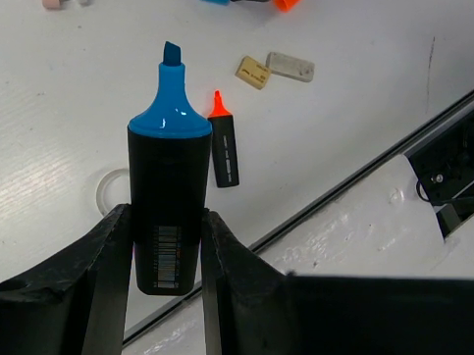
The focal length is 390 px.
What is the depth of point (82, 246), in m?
0.101
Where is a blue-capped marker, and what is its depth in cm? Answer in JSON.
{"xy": [168, 135], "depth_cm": 12.1}
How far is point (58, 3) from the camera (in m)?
0.358
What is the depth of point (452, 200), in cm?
46.4
